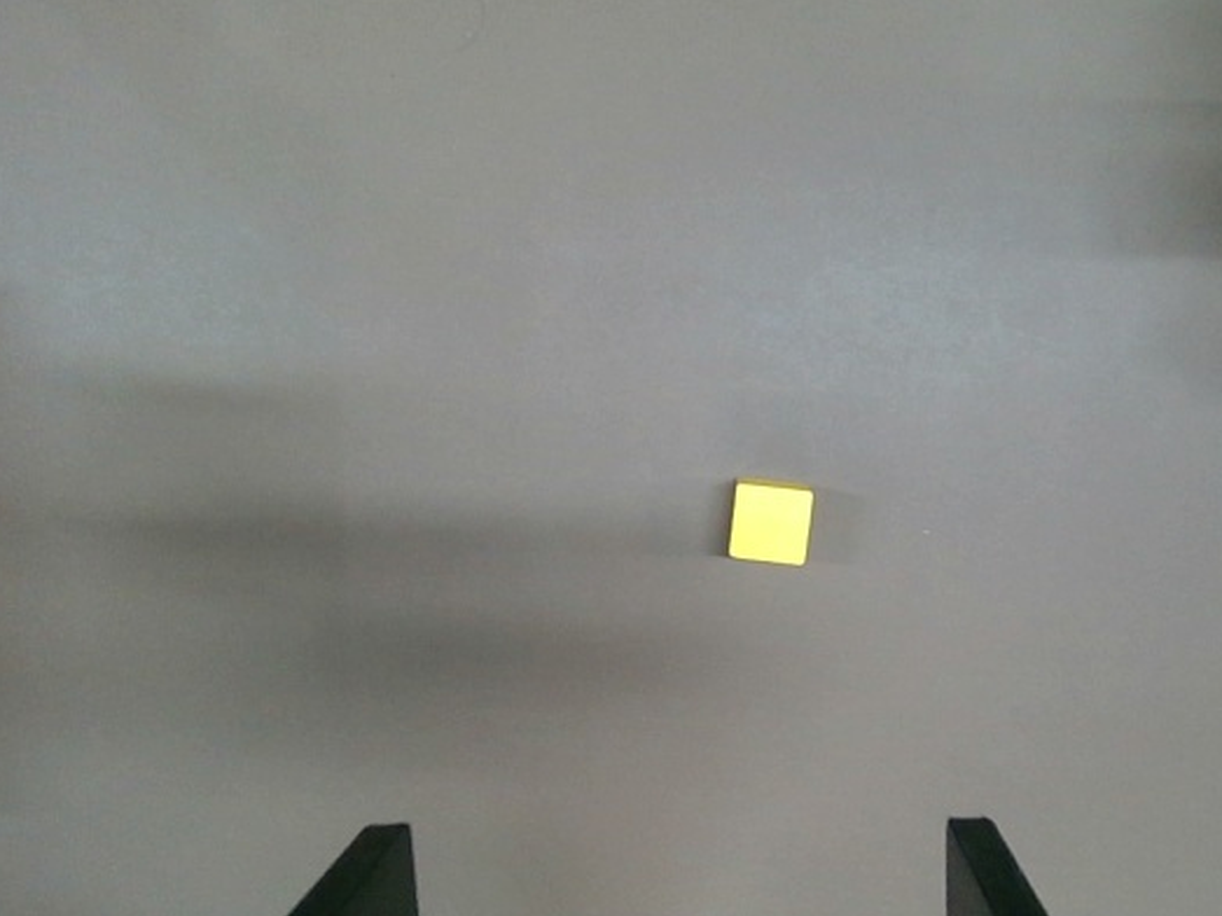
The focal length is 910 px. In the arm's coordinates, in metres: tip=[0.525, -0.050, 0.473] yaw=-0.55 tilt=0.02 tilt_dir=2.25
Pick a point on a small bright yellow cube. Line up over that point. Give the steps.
Small bright yellow cube: pixel (774, 510)
Going straight down, the gripper lands at: (735, 526)
Error right in the picture ~ 0.026 m
Error up in the picture ~ 0.011 m
Picture right, in the arm's axes = (cos(yaw), sin(yaw)) = (cos(-0.55), sin(-0.55)) = (0.853, -0.523)
Picture up, in the arm's axes = (-sin(yaw), cos(yaw)) = (0.523, 0.853)
Move = error right * picture right + error up * picture up = 0.026 * (0.853, -0.523) + 0.011 * (0.523, 0.853) = (0.028, -0.004) m
New position = tip + move = (0.525, -0.050) + (0.028, -0.004) = (0.553, -0.054) m
Distance to move = sqrt(0.028**2 + (-0.004)**2) = 0.028 m
Lined up before moving (within 0.02 m)? 0.028 >= 0.02, so no
